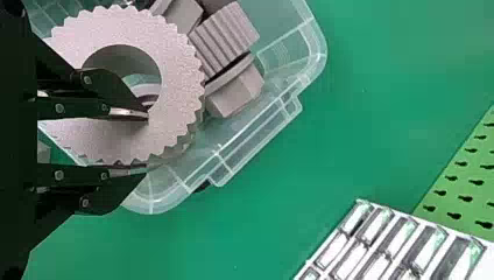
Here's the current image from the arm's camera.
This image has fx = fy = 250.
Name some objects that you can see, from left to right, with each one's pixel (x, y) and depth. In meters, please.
gray plastic bolt: [227, 95]; 0.305 m
small gray ridged gear: [228, 33]; 0.278 m
clear plastic bin: [290, 51]; 0.330 m
green perforated board: [461, 198]; 0.545 m

